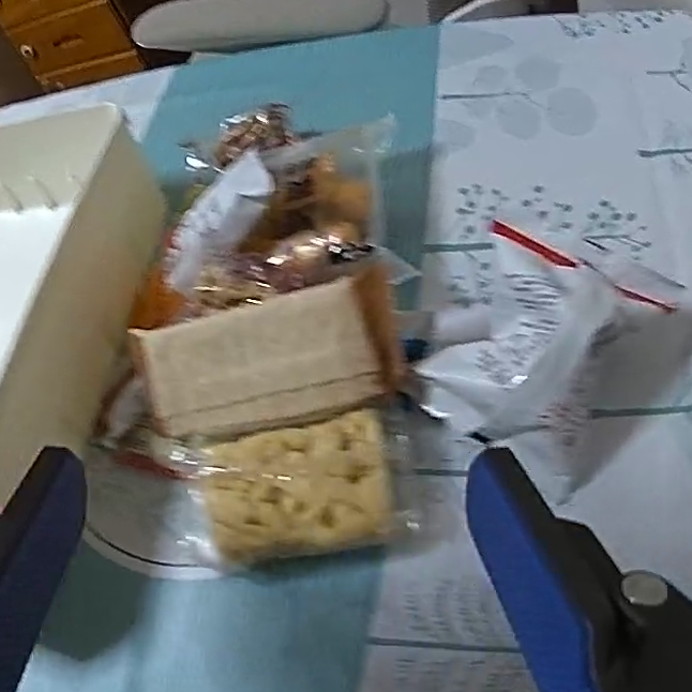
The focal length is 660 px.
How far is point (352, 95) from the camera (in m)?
0.451
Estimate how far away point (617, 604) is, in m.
0.070
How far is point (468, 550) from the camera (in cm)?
26.3
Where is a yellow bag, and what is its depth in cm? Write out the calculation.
Position in the image: (306, 499)
Edge pixels: (206, 513), (393, 470)
Span in pixels = sqrt((393 - 206)^2 + (513 - 470)^2) = 192 px
Physical span: about 8.4 cm
Distance = focal length * physical span / span in pixels = 660 * 8.4 / 192 = 28.9 cm
